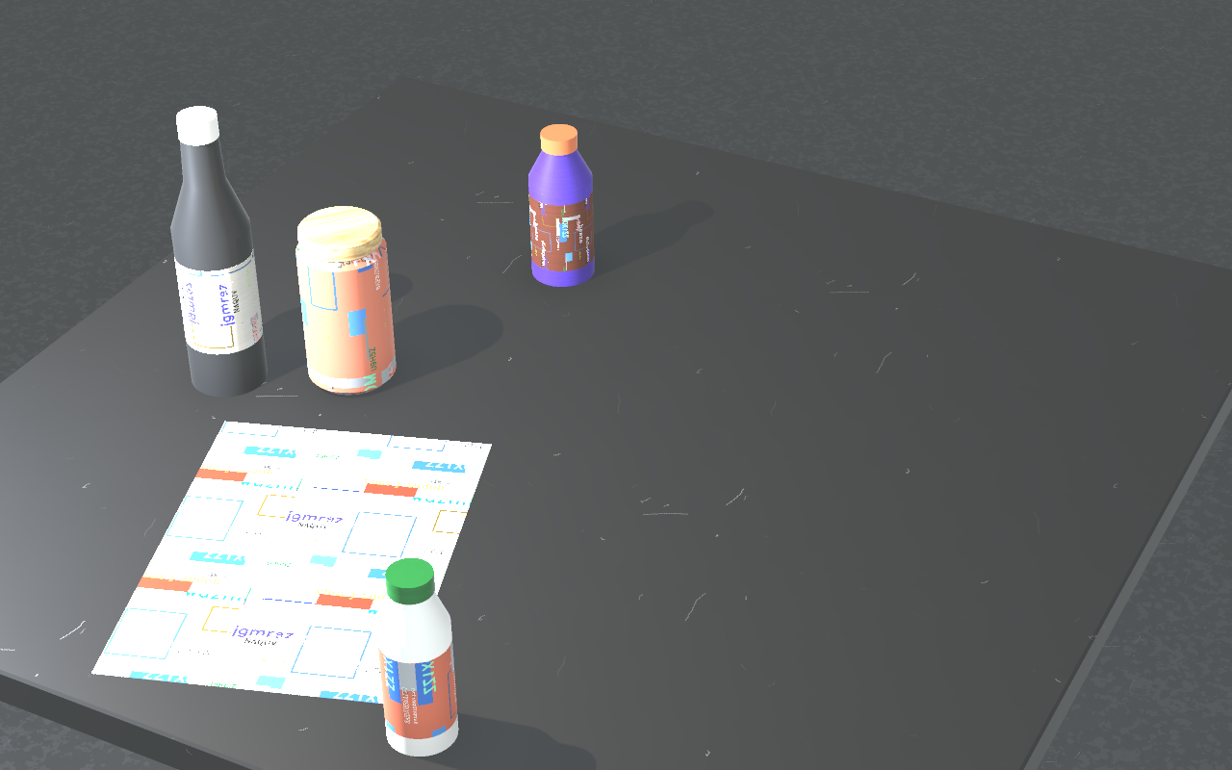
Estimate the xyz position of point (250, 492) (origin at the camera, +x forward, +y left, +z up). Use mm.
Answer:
(1745, 269, -79)

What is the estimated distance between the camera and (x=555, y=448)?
70.33 inches

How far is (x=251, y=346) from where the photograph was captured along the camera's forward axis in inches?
72.32

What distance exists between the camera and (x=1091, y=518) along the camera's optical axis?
1704mm

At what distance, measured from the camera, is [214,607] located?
1635 millimetres

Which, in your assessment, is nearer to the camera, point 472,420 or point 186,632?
point 186,632

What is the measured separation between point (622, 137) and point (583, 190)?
0.888 feet

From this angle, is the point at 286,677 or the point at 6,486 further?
the point at 6,486

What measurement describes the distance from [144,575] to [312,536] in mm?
121

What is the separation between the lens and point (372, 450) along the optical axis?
178.6 cm

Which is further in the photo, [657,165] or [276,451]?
[657,165]

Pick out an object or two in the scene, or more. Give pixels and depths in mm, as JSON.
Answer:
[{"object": "bottle", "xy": [417, 662], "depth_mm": 1465}]

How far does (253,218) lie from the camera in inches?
81.88

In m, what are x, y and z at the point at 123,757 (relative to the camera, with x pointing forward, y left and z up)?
(2.616, 0.544, -0.412)

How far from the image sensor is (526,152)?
217.3 centimetres

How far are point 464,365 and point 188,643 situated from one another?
0.377 metres

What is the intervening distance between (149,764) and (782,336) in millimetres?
1055

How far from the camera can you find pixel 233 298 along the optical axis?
1.804m
